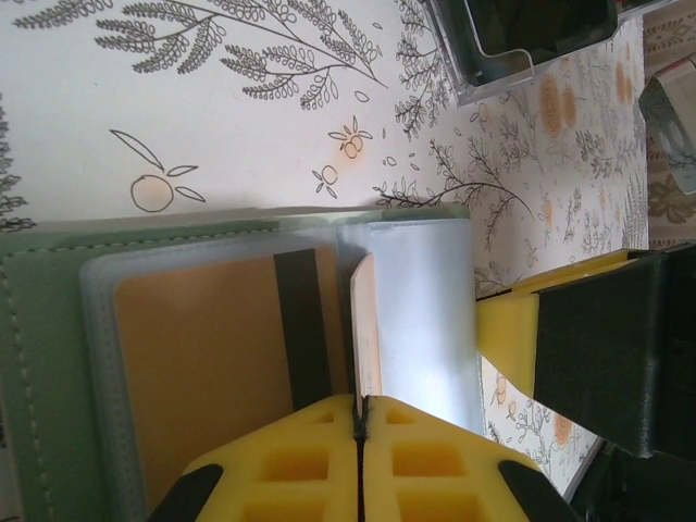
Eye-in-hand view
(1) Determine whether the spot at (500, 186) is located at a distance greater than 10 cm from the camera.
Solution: yes
